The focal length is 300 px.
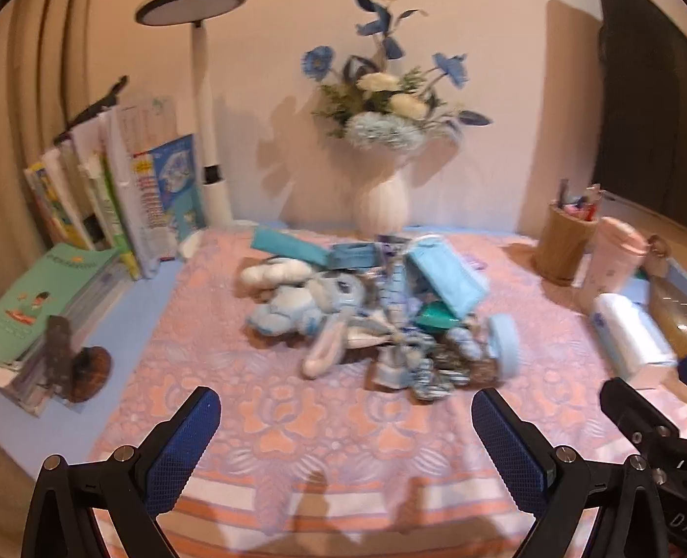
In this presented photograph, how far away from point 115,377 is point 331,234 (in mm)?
413

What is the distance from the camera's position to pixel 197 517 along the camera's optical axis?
15.4 cm

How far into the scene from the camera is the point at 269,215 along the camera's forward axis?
599mm

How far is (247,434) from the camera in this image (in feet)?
0.732

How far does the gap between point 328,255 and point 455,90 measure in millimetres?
380

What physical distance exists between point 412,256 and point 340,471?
0.213m

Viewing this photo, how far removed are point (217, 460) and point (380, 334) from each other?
18.5 cm

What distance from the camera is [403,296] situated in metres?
0.303

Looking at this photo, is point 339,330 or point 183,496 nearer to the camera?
point 183,496

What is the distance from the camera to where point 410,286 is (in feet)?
1.041

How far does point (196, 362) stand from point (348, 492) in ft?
0.660

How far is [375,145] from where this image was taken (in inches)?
15.98

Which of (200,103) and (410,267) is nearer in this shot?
(410,267)

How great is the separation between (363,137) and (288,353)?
309 mm

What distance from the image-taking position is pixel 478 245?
492 millimetres

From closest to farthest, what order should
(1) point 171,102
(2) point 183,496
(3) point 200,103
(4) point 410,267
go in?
1. (2) point 183,496
2. (4) point 410,267
3. (3) point 200,103
4. (1) point 171,102

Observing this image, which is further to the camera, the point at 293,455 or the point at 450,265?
the point at 450,265

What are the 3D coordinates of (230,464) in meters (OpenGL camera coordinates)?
(-0.093, -0.149, -0.198)

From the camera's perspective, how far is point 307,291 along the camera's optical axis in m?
0.322

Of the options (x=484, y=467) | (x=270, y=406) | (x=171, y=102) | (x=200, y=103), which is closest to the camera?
(x=484, y=467)

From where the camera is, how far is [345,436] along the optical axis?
0.227m

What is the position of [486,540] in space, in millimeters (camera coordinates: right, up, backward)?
(106, -189, -139)

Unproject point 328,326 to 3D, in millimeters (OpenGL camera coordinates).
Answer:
(-15, -46, -288)
